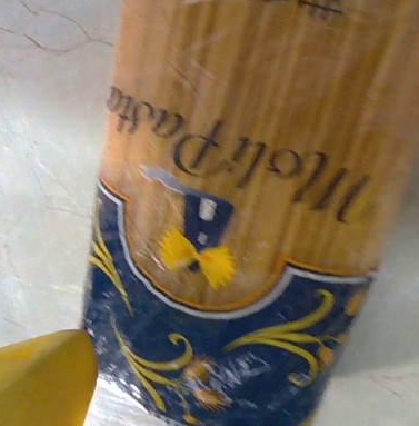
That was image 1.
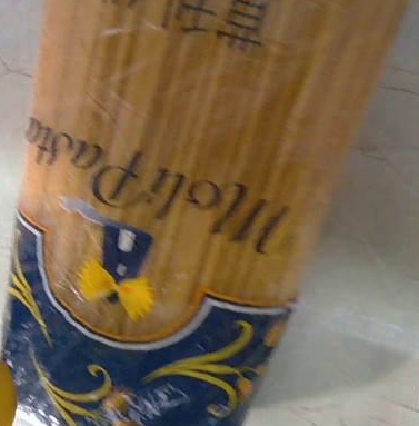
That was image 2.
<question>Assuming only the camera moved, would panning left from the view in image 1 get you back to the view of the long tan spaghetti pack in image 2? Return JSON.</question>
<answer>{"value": "no"}</answer>
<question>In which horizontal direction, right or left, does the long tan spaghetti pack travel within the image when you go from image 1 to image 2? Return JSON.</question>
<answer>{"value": "left"}</answer>
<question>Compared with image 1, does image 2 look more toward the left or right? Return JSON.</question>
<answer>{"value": "right"}</answer>
